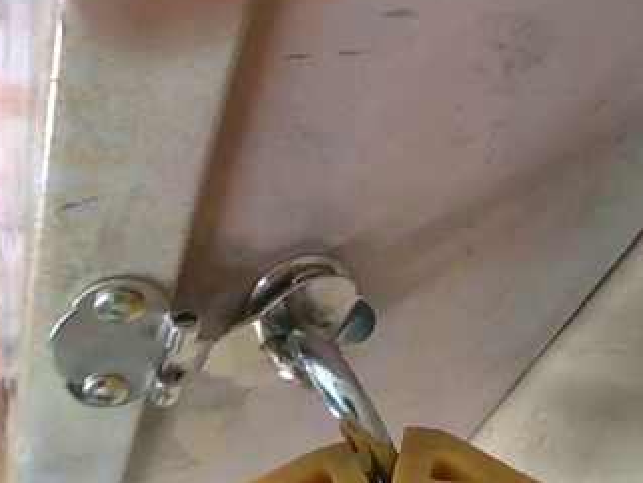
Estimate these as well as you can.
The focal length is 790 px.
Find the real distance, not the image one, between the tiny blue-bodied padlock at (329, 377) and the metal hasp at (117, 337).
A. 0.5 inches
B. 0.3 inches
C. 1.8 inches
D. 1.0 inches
D
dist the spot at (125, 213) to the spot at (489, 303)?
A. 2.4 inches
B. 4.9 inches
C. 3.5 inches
A
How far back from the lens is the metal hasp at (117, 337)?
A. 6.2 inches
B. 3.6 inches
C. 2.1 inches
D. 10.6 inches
B
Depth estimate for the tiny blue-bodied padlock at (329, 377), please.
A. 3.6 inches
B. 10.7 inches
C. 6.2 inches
A
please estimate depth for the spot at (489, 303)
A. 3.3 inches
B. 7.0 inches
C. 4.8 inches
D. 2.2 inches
C
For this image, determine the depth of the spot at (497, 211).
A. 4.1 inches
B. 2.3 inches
A
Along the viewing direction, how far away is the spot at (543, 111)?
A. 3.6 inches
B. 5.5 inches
A
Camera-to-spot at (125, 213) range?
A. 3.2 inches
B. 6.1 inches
A
